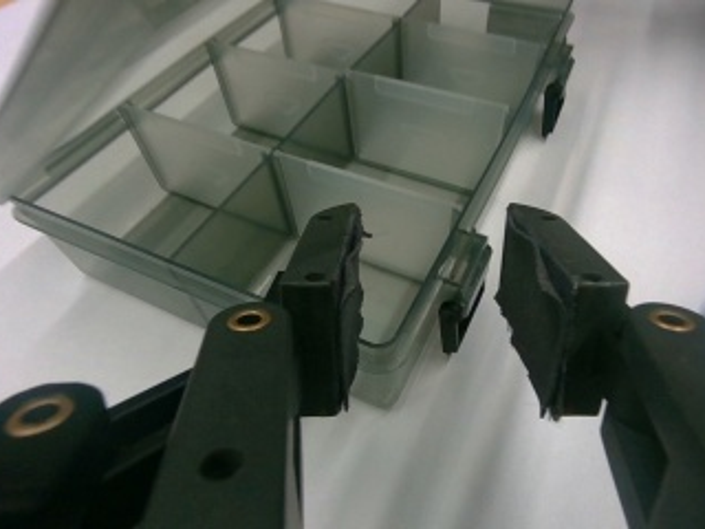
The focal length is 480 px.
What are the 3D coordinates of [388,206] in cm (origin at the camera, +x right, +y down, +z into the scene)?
(1.1, -1.7, 14.3)

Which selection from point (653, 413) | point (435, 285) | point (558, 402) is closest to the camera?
point (653, 413)

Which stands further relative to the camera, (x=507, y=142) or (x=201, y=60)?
(x=201, y=60)

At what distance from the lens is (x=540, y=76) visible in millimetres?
171

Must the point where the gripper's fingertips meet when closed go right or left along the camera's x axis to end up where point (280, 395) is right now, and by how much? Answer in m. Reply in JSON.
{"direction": "left", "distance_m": 0.024}

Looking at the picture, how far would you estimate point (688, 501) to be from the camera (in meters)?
0.049

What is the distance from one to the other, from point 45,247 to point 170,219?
0.047 meters

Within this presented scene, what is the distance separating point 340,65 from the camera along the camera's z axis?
0.232 metres

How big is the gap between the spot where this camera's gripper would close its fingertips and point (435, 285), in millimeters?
17

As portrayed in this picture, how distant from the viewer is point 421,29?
20.0 centimetres

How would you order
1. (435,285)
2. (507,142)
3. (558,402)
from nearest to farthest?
(558,402)
(435,285)
(507,142)

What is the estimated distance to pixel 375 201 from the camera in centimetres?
14.5

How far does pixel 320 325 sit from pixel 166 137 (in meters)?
0.130

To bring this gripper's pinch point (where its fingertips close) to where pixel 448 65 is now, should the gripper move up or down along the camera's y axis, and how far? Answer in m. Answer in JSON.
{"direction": "up", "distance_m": 0.082}

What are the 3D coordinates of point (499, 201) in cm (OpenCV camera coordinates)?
(5.9, -2.5, 18.9)

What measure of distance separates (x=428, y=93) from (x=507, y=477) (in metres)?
0.124

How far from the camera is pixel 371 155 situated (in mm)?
201

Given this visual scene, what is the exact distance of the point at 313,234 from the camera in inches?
3.42

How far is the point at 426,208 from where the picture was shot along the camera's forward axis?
136mm

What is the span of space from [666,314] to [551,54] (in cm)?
14.3

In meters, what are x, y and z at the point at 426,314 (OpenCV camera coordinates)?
(0.019, 0.013, 0.123)

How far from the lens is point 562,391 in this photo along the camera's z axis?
0.077 meters

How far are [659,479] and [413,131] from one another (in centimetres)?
14.6

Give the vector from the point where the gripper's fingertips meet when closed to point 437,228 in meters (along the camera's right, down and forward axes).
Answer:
(0.010, -0.006, 0.033)

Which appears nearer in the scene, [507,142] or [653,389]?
[653,389]

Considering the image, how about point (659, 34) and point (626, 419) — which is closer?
point (626, 419)

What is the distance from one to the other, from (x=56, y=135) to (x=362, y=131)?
10.4 cm
